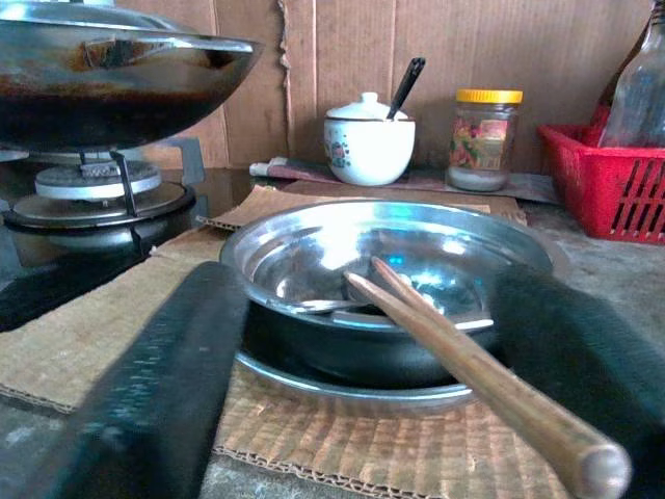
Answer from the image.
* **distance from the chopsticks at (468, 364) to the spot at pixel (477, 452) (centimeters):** 8
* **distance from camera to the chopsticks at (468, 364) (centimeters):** 8
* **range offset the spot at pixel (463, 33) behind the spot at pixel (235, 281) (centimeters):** 44
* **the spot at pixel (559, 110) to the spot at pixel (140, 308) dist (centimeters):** 54
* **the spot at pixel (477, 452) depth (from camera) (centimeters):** 14
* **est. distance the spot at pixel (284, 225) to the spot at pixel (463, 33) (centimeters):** 44
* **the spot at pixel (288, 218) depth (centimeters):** 25
